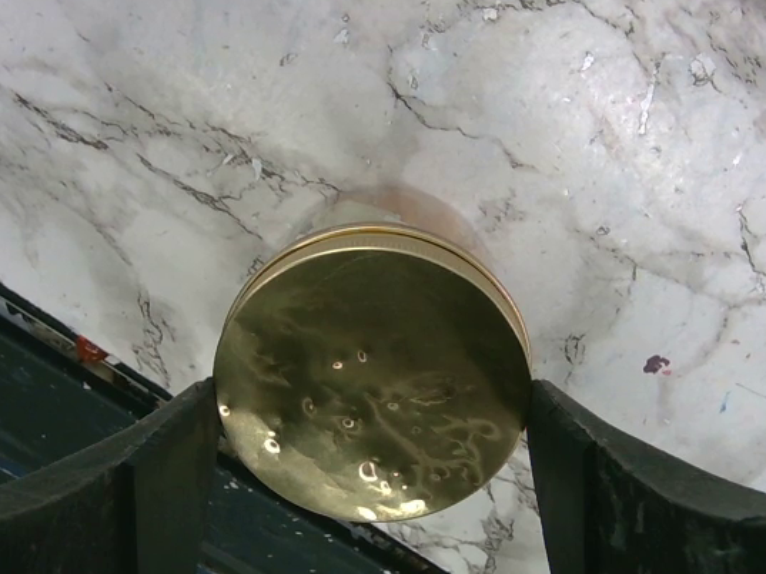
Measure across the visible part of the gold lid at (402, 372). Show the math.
Real size ≈ 7.9 cm
Endpoints: (214, 372), (528, 372)
Size in the image = 528 - 214 = 314 px
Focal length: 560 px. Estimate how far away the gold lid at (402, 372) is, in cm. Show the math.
Distance = focal length × real size / size in the image = 560 × 7.9 / 314 = 14.1 cm
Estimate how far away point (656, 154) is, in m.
0.181
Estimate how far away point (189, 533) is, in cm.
11.1
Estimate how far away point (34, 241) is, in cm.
19.9
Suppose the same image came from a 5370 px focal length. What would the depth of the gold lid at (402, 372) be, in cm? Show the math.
Distance = focal length × real size / size in the image = 5370 × 7.9 / 314 = 135.1 cm
